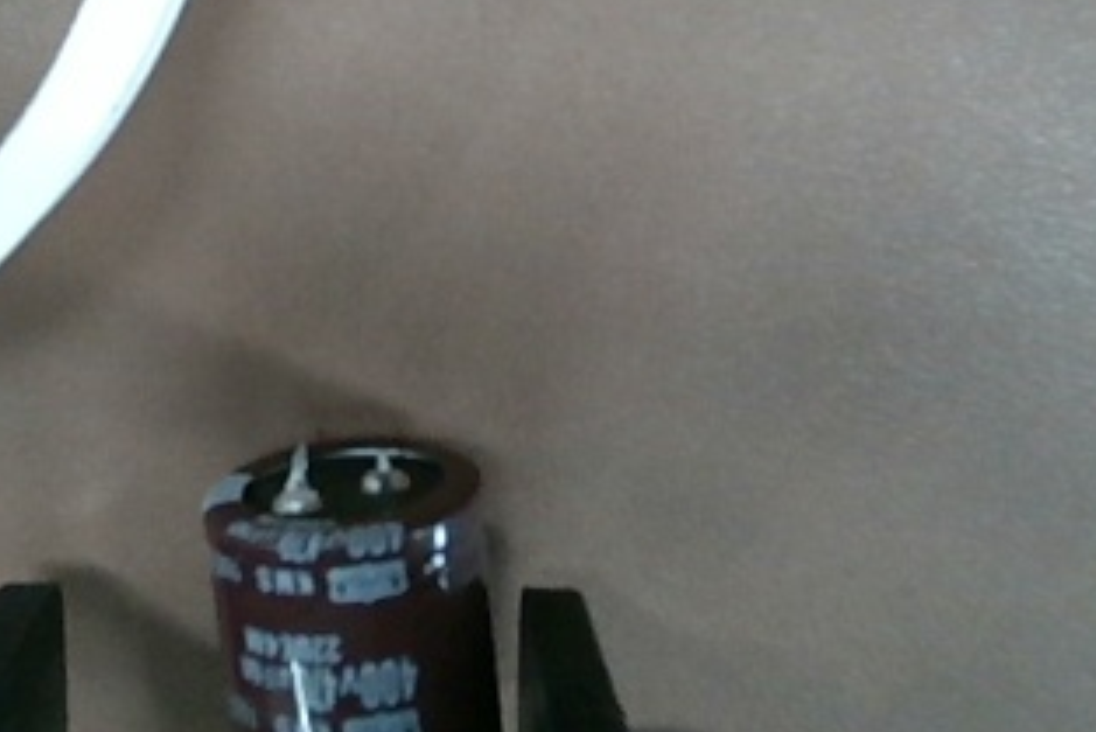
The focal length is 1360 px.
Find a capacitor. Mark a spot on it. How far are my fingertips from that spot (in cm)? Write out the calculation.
Where the fingertips would meet: at (286, 703), depth ~ 16.4 cm
Capacitor: at (348, 544), depth ~ 13.5 cm
Ahead = object depth - fingertip depth = 13.5 - 16.4 = -2.9 cm
Right of the fingertips ~ 0.8 cm
Down from the fingertips ~ -2.7 cm
Total distance = sqrt(ahead**2 + right**2 + down**2) = sqrt((-2.9)**2 + 0.8**2 + (-2.7)**2) = 4.0 cm
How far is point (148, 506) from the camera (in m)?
0.159
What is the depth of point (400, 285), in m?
0.155
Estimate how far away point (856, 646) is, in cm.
16.5
